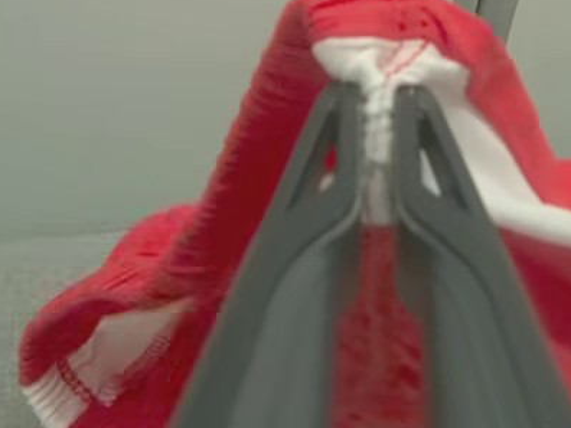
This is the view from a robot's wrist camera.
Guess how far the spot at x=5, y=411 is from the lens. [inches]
11.4 in

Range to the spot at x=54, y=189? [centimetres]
69.7 cm

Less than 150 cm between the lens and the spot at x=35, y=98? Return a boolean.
True

